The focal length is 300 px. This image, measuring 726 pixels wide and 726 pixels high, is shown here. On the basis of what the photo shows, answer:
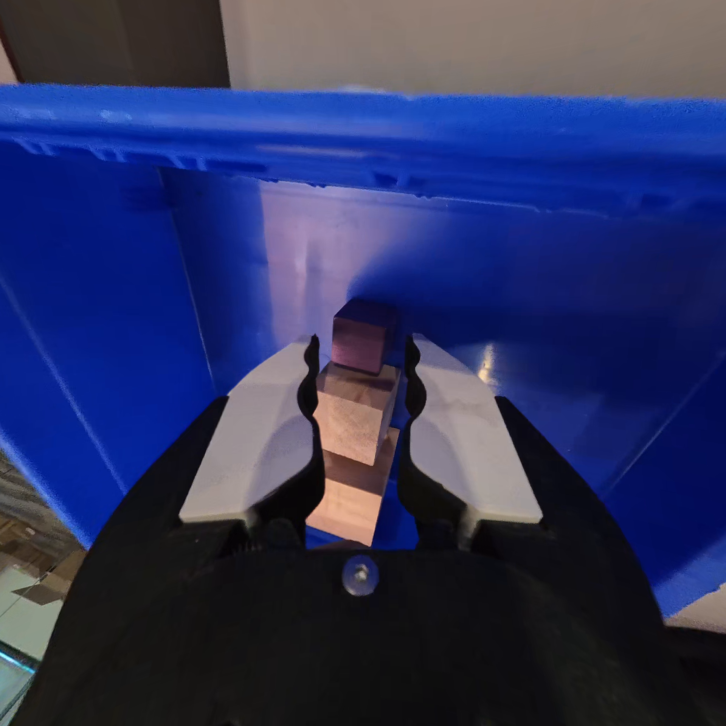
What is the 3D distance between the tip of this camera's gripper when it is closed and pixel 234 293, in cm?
8.7

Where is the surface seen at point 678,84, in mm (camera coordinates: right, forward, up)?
(97, 93, 85)

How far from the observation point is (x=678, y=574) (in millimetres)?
128

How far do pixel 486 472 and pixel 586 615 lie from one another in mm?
27

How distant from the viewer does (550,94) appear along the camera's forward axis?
10.2cm

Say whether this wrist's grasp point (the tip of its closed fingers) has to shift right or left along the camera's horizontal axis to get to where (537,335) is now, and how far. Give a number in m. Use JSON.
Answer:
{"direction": "right", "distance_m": 0.081}

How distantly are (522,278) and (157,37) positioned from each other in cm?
18.1

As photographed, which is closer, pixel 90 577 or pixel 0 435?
pixel 90 577

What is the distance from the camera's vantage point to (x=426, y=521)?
0.072 m

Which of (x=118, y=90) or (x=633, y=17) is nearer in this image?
(x=118, y=90)

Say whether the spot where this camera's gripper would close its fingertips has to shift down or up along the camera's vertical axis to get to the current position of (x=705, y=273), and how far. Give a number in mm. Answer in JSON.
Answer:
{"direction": "up", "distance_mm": 22}

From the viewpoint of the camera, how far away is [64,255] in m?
0.123

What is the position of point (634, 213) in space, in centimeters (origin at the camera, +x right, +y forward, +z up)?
(9.7, 10.9, 5.3)

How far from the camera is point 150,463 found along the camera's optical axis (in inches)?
7.38

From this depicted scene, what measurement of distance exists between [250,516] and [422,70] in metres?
0.149

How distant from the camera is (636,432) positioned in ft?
0.498

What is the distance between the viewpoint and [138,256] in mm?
150

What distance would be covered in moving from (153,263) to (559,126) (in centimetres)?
18.3

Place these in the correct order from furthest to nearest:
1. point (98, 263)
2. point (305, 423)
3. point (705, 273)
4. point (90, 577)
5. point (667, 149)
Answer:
1. point (98, 263)
2. point (705, 273)
3. point (305, 423)
4. point (90, 577)
5. point (667, 149)

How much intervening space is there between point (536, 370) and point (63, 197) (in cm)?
21.5

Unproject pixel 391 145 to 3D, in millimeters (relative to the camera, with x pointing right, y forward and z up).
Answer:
(4, 37, 27)

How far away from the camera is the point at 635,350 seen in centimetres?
13.3

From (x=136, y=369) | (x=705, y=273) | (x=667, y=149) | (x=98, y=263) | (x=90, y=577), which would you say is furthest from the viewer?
(x=136, y=369)

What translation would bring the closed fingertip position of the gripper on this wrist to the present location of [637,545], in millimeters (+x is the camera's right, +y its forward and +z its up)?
(135, 7, -100)

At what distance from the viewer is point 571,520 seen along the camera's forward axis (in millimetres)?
60

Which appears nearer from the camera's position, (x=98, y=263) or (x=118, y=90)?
(x=118, y=90)
